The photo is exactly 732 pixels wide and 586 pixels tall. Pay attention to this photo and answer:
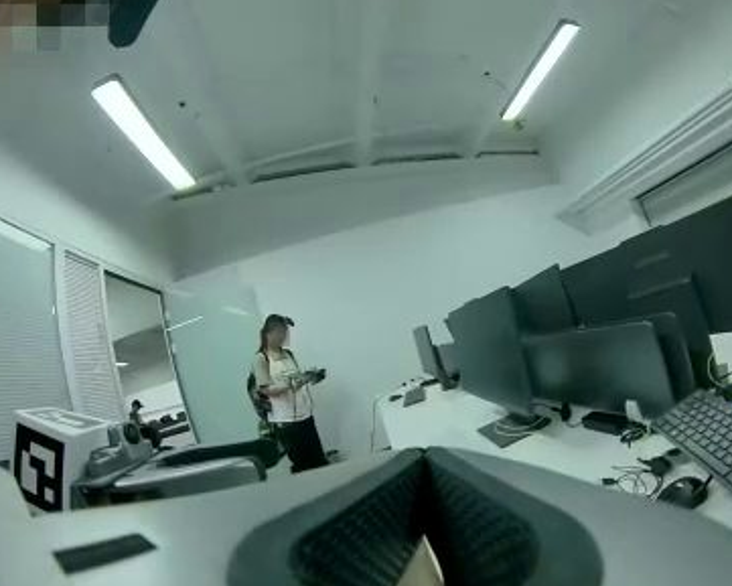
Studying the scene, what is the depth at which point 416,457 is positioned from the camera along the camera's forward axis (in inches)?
4.13

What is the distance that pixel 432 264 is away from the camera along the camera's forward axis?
3.333 m

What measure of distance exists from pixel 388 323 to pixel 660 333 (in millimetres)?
2725

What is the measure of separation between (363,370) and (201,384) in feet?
5.238

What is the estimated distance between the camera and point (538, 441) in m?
0.703

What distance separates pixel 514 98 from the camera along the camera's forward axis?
2.255m

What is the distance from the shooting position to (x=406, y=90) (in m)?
2.822

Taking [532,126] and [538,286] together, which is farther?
[532,126]

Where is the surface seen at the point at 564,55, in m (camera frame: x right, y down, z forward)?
(1.949, -2.534, 2.271)

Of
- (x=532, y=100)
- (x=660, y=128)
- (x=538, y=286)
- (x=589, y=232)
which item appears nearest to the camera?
(x=538, y=286)

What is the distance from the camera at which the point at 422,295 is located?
323.5cm

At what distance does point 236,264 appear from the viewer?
3.301 meters

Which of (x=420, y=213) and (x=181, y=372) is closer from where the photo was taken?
(x=181, y=372)

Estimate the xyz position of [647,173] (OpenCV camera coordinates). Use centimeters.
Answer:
(295.5, -132.7, 228.7)

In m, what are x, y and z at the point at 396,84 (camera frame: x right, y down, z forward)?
(0.230, -2.102, 2.728)

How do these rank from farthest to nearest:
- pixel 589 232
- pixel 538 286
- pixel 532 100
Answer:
1. pixel 589 232
2. pixel 532 100
3. pixel 538 286

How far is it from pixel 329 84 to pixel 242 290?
7.284 ft

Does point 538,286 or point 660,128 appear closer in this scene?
point 538,286

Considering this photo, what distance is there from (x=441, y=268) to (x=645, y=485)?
3.071 m

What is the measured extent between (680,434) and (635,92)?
3629 mm

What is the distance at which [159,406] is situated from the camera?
244.9 cm

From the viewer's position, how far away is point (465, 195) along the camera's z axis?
3.601 metres

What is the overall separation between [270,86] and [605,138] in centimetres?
364.7
